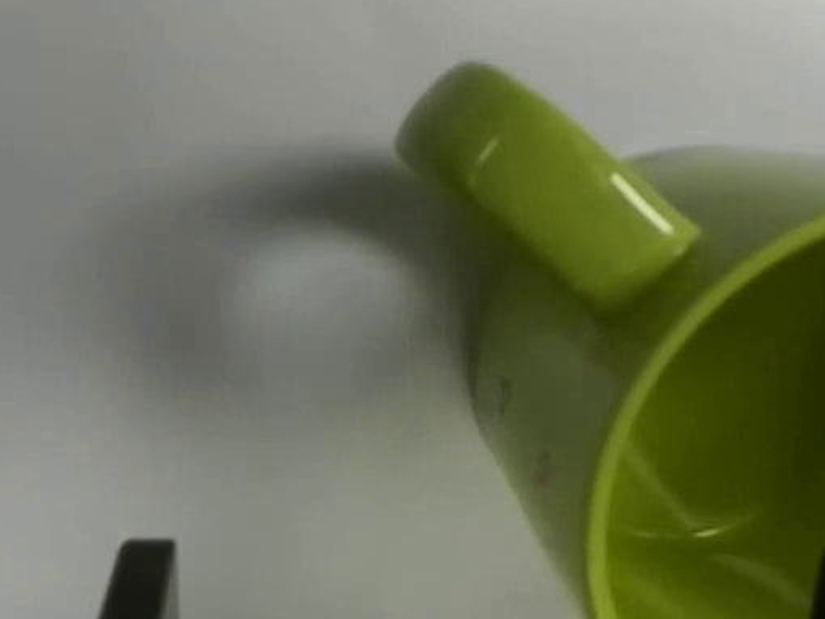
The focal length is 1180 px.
Width-wise, the handle comes in at 0.7 inches.
The longest side of the handle is approximately 1.8 inches.
The estimated depth of the handle from the camera is 6.5 inches.
